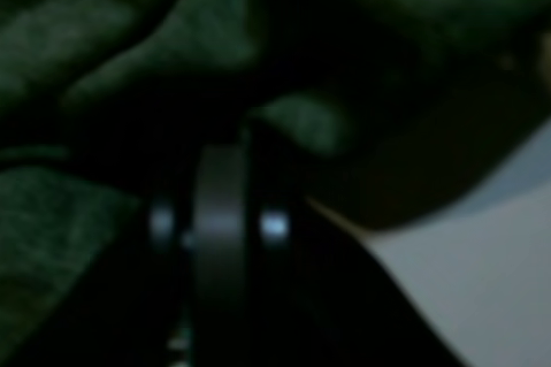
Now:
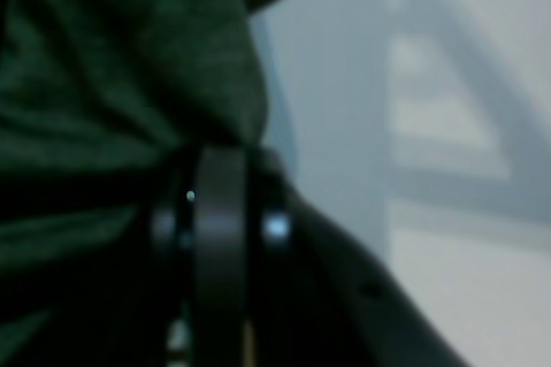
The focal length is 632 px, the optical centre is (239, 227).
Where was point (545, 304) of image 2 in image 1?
out of view
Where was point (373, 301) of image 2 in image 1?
on the gripper
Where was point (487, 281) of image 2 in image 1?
out of view
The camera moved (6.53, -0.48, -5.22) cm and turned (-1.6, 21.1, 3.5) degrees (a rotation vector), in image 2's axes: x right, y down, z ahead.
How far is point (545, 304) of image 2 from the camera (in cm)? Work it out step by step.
Match in image 1: out of view, so can't triangulate
Depth by eye ≈ 11.8 cm
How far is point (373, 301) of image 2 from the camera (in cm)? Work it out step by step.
Match in image 1: it moves with the camera, so can't triangulate
Depth by eye ≈ 7.8 cm
